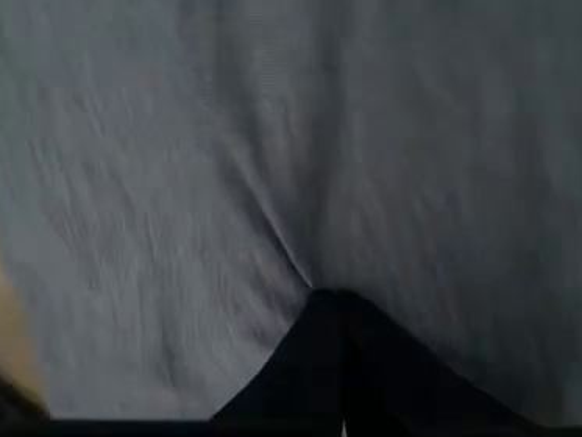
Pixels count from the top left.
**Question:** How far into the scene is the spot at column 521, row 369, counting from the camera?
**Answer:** Depth: 91 mm.

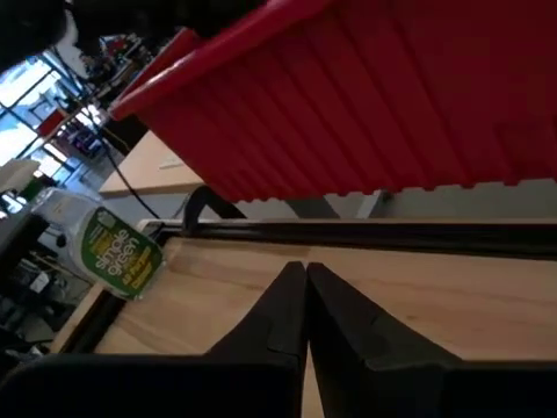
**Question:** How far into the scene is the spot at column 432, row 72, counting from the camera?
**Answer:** Depth: 251 mm.

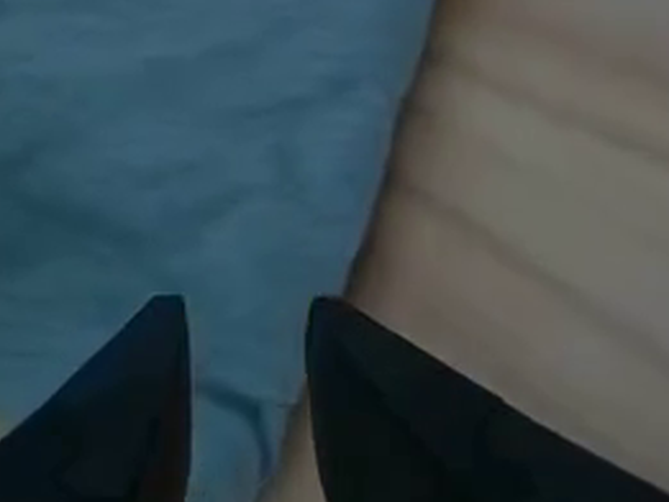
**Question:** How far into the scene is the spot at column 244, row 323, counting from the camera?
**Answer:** Depth: 230 mm.

